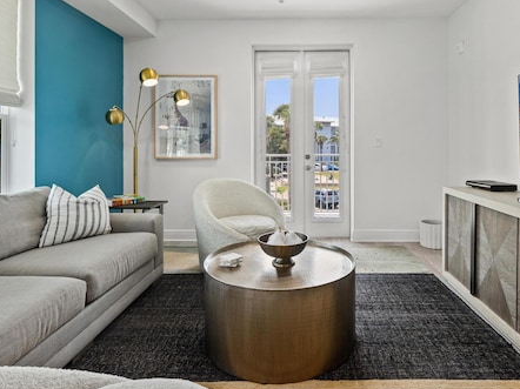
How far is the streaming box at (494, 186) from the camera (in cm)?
268.4
